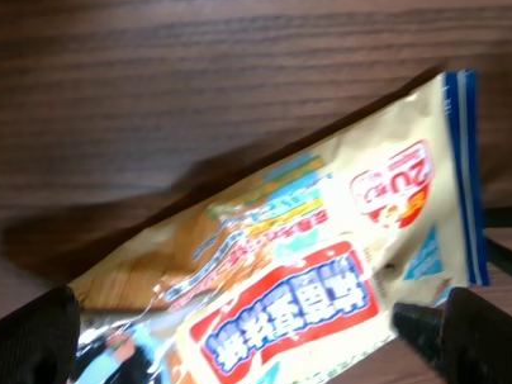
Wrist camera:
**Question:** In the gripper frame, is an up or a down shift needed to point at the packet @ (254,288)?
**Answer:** Down.

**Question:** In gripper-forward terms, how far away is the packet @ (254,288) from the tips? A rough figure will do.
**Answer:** About 0.07 m.

